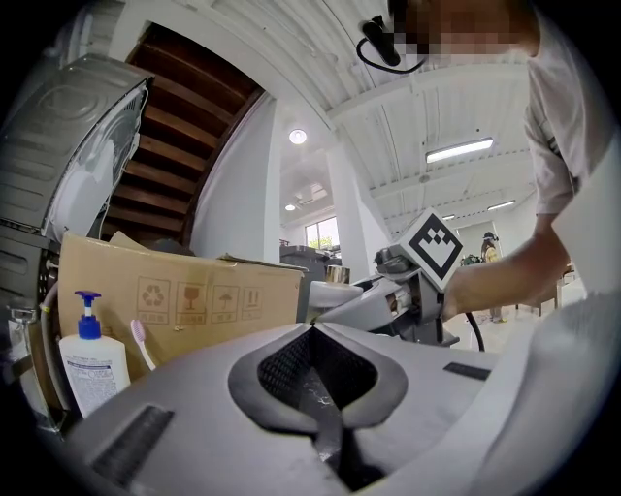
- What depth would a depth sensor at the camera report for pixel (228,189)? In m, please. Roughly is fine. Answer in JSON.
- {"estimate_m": 1.1}
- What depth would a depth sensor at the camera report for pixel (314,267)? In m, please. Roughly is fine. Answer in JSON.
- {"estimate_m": 1.1}
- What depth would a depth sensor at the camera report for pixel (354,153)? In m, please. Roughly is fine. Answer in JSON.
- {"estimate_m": 2.0}
